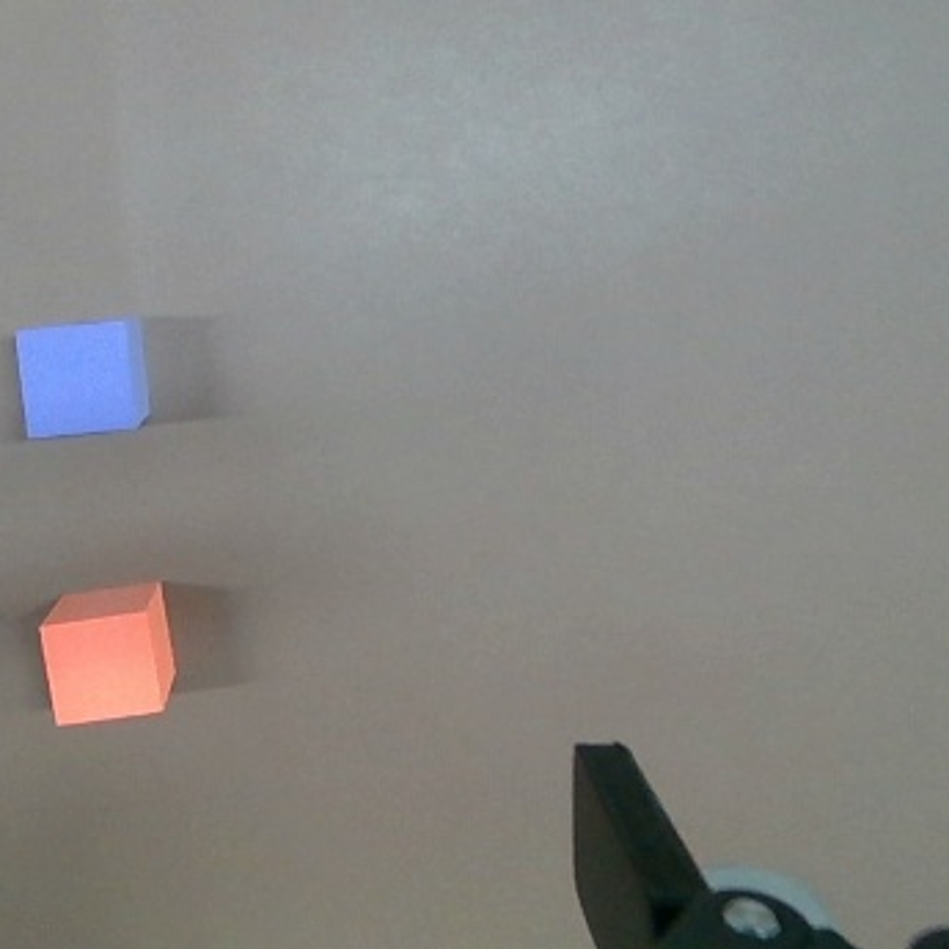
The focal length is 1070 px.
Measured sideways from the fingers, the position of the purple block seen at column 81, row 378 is 12.1 centimeters left.
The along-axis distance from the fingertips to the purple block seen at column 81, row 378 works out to 41.8 centimeters.
